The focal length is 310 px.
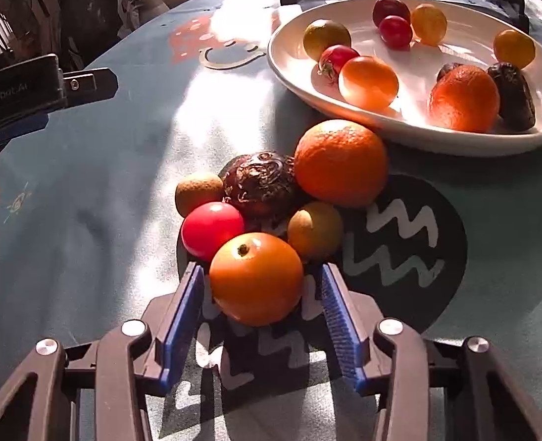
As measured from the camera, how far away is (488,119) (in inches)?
4.76

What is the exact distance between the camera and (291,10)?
1.027 ft

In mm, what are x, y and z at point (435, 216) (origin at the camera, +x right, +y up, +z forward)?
(82, 1, 137)

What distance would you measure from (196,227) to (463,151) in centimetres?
13.5

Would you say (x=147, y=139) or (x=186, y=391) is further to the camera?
(x=147, y=139)

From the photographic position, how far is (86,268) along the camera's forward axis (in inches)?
6.50

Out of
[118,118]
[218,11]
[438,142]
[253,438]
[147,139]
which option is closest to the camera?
[253,438]

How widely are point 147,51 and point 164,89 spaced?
0.129 m

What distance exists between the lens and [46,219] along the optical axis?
7.90 inches

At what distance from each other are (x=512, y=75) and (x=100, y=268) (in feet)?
0.897

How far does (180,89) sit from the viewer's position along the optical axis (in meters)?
0.258

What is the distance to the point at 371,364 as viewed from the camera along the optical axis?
0.066 metres

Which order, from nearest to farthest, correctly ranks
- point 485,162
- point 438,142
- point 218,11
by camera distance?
point 438,142
point 485,162
point 218,11

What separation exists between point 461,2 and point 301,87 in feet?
1.297

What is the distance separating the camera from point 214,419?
0.350 feet

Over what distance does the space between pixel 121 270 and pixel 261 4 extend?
425 millimetres

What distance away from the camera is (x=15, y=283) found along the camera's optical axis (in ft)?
0.556

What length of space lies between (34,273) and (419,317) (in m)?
0.241

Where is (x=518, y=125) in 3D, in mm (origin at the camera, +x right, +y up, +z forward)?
(148, 52, 130)

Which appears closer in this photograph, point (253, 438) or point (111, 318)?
point (253, 438)

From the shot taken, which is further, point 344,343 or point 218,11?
point 218,11

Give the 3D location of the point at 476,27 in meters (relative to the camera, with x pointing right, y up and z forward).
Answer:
(0.215, 0.191, 0.212)

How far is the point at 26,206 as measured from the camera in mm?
219
